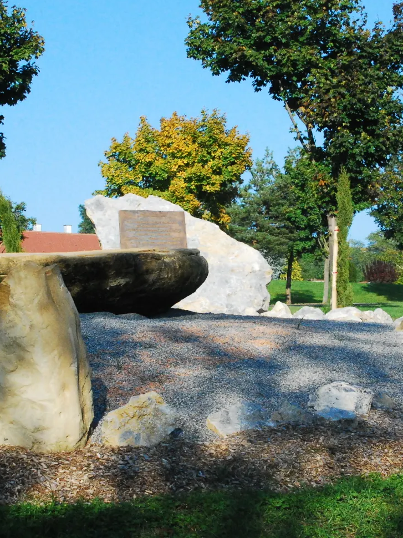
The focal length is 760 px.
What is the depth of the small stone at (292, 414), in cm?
572.3
